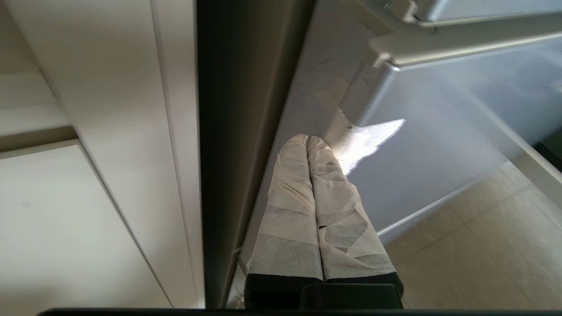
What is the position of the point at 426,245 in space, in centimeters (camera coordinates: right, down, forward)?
(70.6, 40.2, 137.9)

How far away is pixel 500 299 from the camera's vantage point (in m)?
1.28

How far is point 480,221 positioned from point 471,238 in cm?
13.9

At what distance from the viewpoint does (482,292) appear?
1.29 m

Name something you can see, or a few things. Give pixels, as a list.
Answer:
- white cabinet (87, 154)
- fridge door (307, 87)

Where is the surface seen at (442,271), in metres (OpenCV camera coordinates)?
(0.749, 0.505, 1.317)

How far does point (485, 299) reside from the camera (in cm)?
127.1

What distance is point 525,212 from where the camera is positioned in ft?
5.28

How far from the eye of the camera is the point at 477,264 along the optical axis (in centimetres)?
136.8

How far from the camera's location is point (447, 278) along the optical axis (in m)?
1.30

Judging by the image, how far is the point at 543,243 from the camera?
150.7 centimetres

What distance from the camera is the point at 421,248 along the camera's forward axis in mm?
1363
